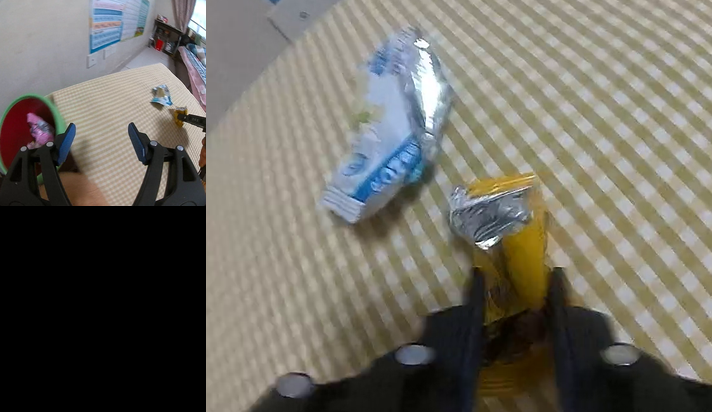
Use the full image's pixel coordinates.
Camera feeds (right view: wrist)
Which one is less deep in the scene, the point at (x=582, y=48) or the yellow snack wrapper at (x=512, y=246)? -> the yellow snack wrapper at (x=512, y=246)
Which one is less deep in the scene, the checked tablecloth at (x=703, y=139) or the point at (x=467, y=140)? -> the checked tablecloth at (x=703, y=139)
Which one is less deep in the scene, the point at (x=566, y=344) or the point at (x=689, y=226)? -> the point at (x=566, y=344)
